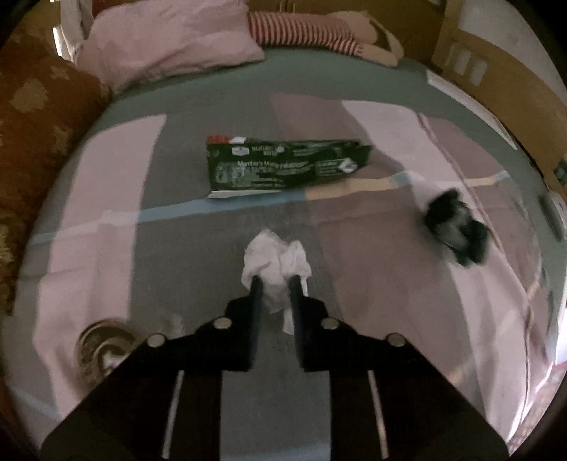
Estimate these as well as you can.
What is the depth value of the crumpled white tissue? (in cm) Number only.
12.1
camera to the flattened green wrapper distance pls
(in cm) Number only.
17.1
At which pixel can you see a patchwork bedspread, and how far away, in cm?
(x=372, y=266), 15.6 cm
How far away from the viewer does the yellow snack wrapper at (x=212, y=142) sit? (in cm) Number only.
no yellow snack wrapper in this image
